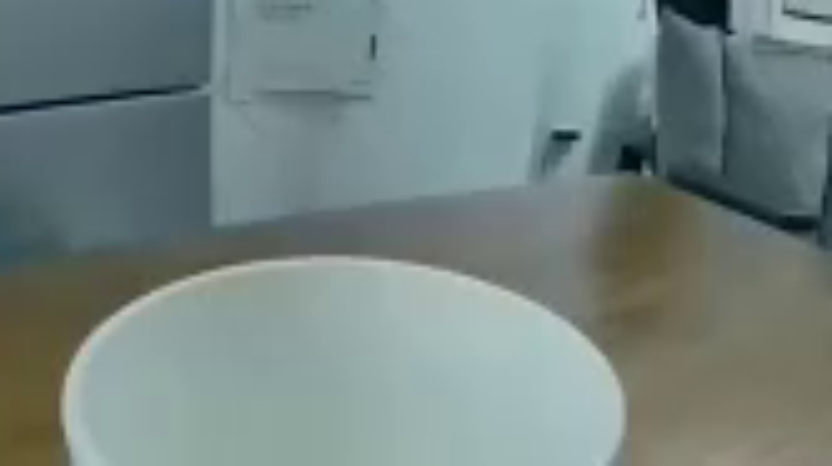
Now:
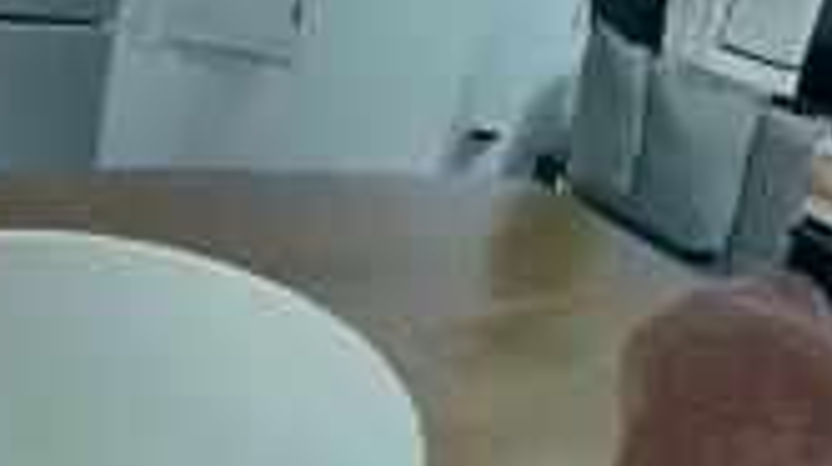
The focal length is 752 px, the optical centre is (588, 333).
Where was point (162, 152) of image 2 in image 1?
[268, 203]
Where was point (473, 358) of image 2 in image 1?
[612, 339]
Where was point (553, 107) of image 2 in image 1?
[630, 98]
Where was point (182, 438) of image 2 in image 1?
[439, 420]
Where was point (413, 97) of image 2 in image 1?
[494, 110]
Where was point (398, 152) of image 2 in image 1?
[488, 167]
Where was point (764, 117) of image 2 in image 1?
out of view
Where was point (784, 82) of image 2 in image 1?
out of view
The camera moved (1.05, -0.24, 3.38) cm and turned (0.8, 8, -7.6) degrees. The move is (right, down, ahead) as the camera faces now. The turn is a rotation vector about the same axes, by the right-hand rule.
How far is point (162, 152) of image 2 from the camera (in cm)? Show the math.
In image 1: (268, 203)
Lens distortion: too large to triangulate
Depth by eye ≈ 133.6 cm
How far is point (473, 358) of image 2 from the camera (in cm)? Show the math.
In image 1: (612, 339)
Lens distortion: small
Without the rotation = (612, 339) rotated by (-0.8, -8, 7.6) degrees = (505, 346)
Parallax in x = 505 - 473 = 32 px
Pixels from centre = 505 - 588 = -83 px
Depth = (focal length × move right - pixels from centre × move ahead) / parallax = (752 × 1.05 - (-83) × 3.38) / 32 = (789.6 - (-280.54)) / 32 = 1070.14 / 32 = 33.4 cm
